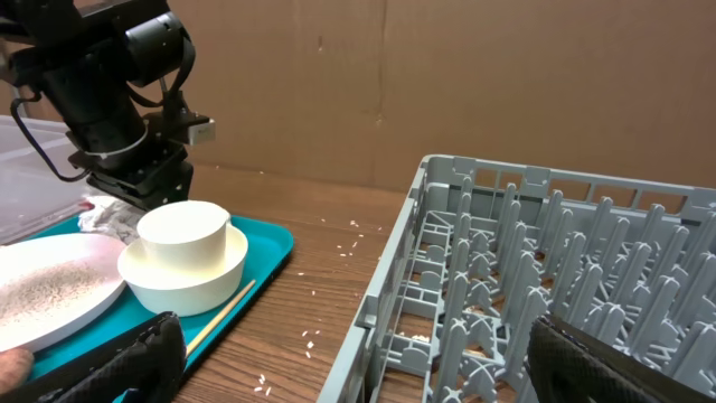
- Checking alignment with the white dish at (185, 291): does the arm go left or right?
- left
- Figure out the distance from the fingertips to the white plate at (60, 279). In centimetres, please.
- 42.2 cm
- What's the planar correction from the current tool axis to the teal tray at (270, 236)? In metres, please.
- left 0.113 m, down 0.170 m
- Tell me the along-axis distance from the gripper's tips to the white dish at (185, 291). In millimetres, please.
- 182 mm
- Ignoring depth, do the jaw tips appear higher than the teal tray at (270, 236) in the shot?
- no
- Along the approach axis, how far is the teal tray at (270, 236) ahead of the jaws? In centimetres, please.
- 34.0 cm
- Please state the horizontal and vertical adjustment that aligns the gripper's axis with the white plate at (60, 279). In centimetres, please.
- left 31.1 cm, down 16.1 cm
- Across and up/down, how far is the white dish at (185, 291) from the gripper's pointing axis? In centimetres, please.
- left 15.0 cm, down 13.3 cm
